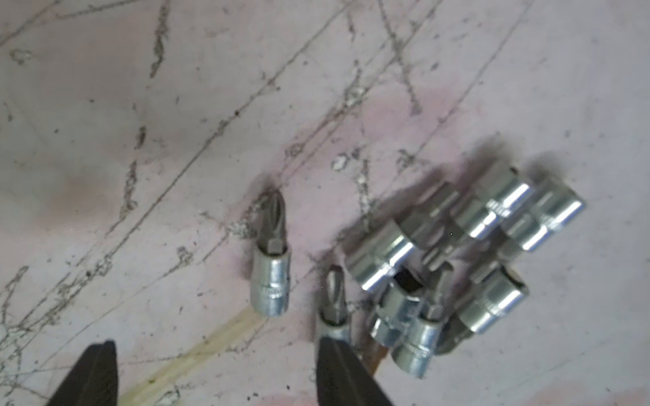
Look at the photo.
**What distance separates the spot at pixel <616, 198> from the spot at pixel <242, 185>? Use cm. Number only.**
10.0

**The spot at pixel <616, 198>: less than 5.9 cm from camera?**
No

**What's the length of the vector from the spot at pixel <430, 375> to the spot at pixel <44, 20>? Use cm. Number only.**
15.5

**Work out how far the spot at pixel <410, 70> is from the camera's viewpoint. Use cm. Number only.**
10.8

**At what distance from the camera does the spot at pixel <242, 185> appear? Use cm. Number only.**
11.6

**how far the spot at pixel <410, 70> from the spot at pixel <435, 289>
Use cm. Number only.**
6.1

